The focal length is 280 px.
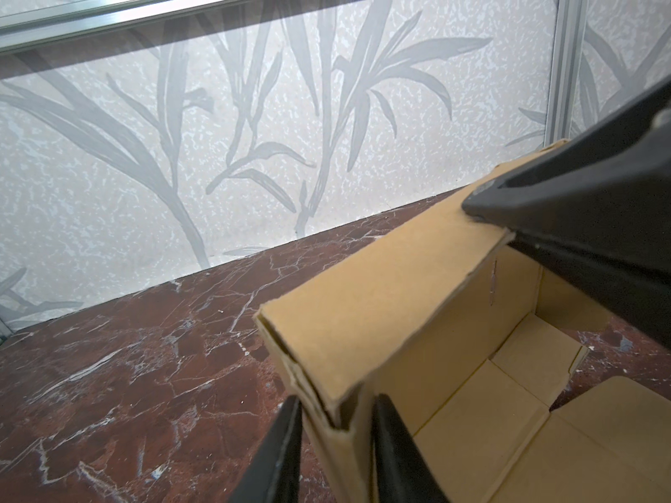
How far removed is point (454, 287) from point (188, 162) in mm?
555

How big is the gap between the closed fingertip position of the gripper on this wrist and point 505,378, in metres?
0.18

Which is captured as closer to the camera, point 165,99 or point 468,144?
point 165,99

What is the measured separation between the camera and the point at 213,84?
481 millimetres

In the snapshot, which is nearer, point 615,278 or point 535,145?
point 615,278

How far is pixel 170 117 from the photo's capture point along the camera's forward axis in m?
0.48

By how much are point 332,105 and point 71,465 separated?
1.867 feet

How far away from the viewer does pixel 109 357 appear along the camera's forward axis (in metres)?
0.39

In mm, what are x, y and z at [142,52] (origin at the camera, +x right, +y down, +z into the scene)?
(-301, -291, 444)

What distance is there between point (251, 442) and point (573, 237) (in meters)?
0.27

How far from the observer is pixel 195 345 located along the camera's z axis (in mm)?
368

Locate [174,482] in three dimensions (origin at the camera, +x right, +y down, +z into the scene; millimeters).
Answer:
(-130, 174, 230)

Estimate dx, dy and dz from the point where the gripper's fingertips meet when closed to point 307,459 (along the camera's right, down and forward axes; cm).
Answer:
(-2.2, 10.1, 12.6)

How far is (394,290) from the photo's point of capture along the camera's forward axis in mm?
84

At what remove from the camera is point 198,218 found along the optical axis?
0.56 m

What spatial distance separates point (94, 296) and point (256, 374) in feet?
1.56

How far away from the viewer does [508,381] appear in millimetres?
214

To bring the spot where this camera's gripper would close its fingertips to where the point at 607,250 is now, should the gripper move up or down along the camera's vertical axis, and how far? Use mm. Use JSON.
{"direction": "up", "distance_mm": 51}

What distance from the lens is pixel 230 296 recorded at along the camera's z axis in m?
0.45

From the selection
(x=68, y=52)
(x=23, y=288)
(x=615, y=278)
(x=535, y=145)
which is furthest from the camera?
(x=535, y=145)

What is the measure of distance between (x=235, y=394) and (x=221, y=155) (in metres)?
0.40

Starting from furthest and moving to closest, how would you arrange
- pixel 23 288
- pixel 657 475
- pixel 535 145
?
pixel 535 145
pixel 23 288
pixel 657 475

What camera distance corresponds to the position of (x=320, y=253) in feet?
1.64

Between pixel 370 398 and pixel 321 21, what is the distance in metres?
0.57

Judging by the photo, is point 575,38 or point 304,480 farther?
point 575,38

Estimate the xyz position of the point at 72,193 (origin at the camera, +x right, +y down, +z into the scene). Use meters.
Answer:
(-0.455, -0.095, 0.495)

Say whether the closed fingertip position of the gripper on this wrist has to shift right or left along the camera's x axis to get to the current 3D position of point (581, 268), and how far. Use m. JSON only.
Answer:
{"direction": "right", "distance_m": 0.062}
